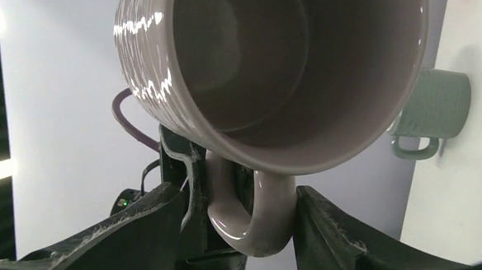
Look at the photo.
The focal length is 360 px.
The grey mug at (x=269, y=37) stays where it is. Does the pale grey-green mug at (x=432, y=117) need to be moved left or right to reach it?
left
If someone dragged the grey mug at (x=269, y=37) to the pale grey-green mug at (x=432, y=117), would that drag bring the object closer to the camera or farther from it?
farther
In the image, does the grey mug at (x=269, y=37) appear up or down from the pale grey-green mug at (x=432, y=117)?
up
